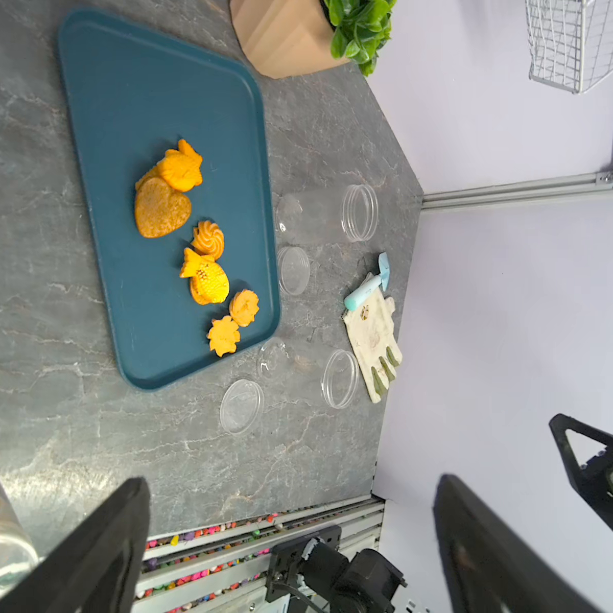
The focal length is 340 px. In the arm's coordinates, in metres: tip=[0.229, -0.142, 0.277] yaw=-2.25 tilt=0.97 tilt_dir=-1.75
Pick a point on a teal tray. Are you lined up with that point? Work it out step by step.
Teal tray: pixel (151, 90)
Spot straight below the gripper: (9, 363)
Gap right in the image ≈ 0.112 m
Gap up in the image ≈ 0.221 m
Image right, in the arm's axes = (cos(yaw), sin(yaw)) = (cos(-2.25), sin(-2.25)) = (-0.628, -0.778)
Image up, in the arm's axes = (-sin(yaw), cos(yaw)) = (0.778, -0.628)
Move = gap right × image right + gap up × image up = 0.112 × (-0.628, -0.778) + 0.221 × (0.778, -0.628) = (0.102, -0.226) m
New position = tip + move = (0.229, -0.142) + (0.102, -0.226) = (0.331, -0.368) m
Length of the move = √(0.102² + (-0.226)²) = 0.248 m
Lined up (within 0.02 m)? 0.248 ≥ 0.02, so no
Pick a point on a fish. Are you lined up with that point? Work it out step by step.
Fish: pixel (209, 279)
Spot straight below the gripper: (9, 363)
Gap right in the image ≈ 0.159 m
Gap up in the image ≈ 0.056 m
Image right, in the arm's axes = (cos(yaw), sin(yaw)) = (cos(-2.25), sin(-2.25)) = (-0.628, -0.778)
Image up, in the arm's axes = (-sin(yaw), cos(yaw)) = (0.778, -0.628)
Move = gap right × image right + gap up × image up = 0.159 × (-0.628, -0.778) + 0.056 × (0.778, -0.628) = (-0.056, -0.159) m
New position = tip + move = (0.229, -0.142) + (-0.056, -0.159) = (0.173, -0.301) m
Length of the move = √((-0.056)² + (-0.159)²) = 0.169 m
Lined up (within 0.02 m)? 0.169 ≥ 0.02, so no
